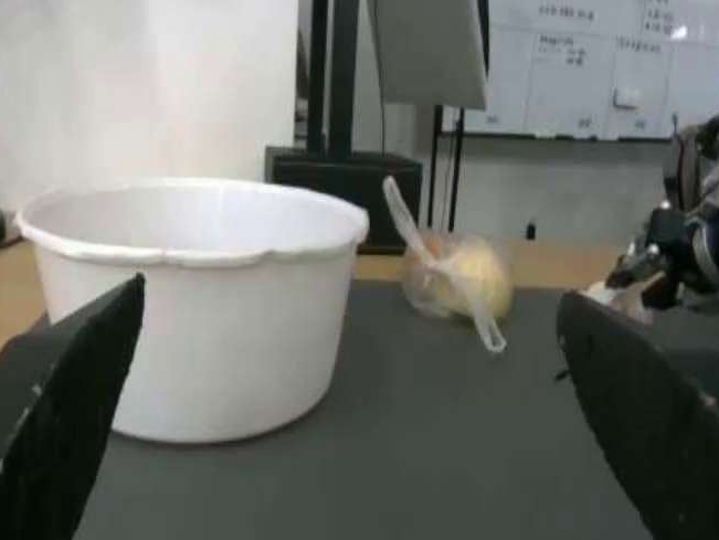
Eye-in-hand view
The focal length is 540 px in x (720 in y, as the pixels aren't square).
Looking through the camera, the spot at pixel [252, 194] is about 46.8 cm away.
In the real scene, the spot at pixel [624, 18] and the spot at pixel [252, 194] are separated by 310.8 cm, point to point.
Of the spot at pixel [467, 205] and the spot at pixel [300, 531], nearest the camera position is the spot at pixel [300, 531].
